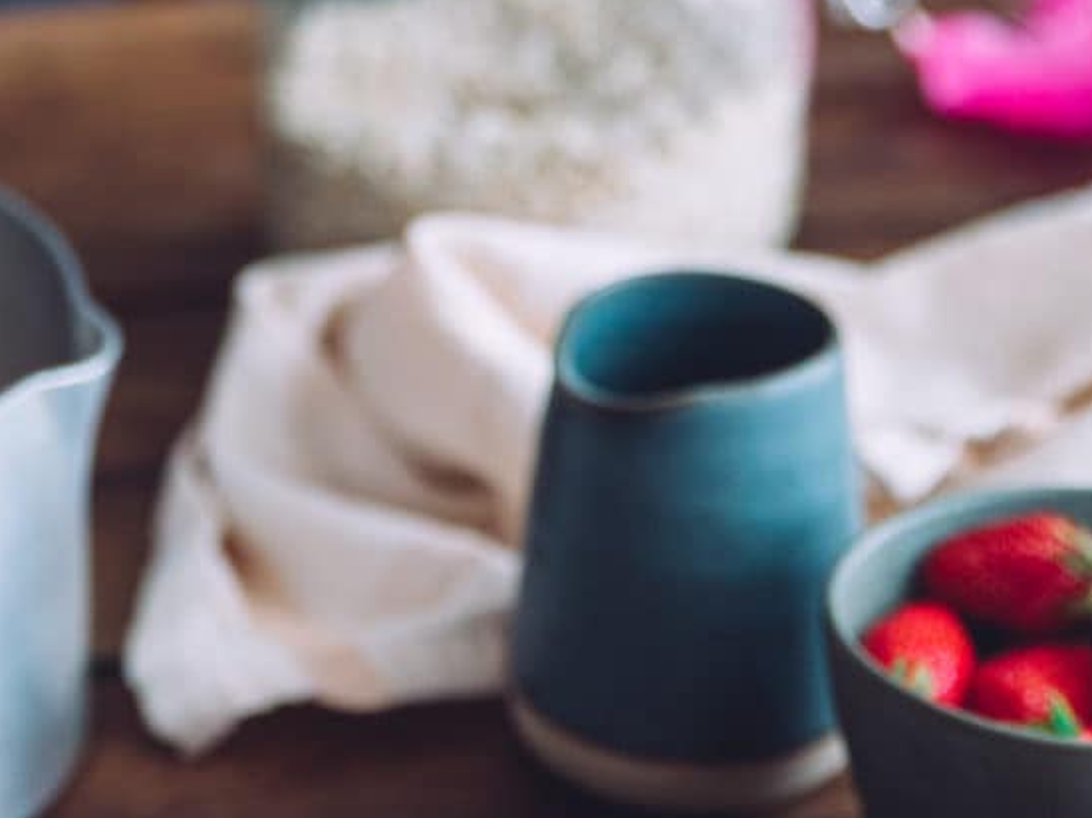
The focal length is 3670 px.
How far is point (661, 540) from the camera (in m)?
0.876
